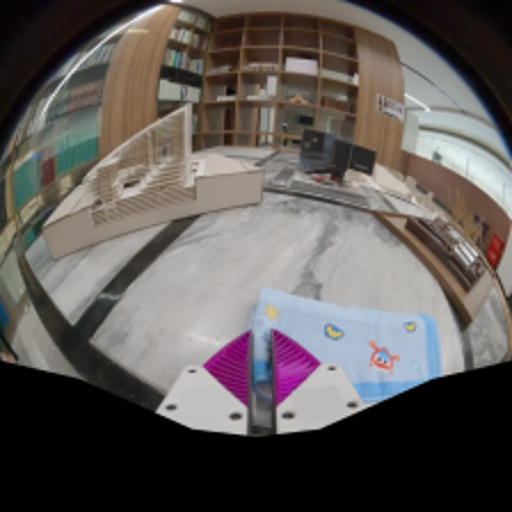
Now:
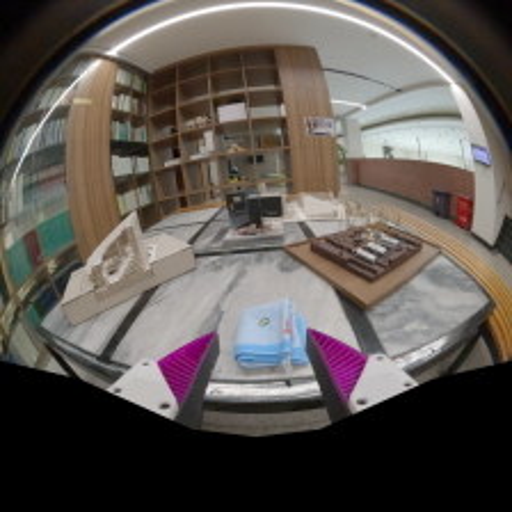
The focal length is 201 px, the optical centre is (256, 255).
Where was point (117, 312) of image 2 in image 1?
[123, 246]
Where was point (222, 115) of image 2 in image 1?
[291, 66]
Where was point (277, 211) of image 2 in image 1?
[368, 167]
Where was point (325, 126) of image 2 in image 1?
[395, 110]
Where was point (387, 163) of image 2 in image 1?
[437, 168]
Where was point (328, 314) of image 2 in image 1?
[444, 321]
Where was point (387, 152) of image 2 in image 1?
[436, 158]
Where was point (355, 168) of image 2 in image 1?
[405, 160]
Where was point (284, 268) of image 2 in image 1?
[384, 239]
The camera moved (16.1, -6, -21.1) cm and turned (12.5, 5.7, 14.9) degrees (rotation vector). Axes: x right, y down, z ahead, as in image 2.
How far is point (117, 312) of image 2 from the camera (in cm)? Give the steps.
Match in image 1: (123, 246)
Lens distortion: too large to triangulate
Depth ≈ 49.3 cm
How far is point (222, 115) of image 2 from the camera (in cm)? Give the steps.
Match in image 1: (291, 66)
Lens distortion: too large to triangulate
Depth ≈ 247.8 cm
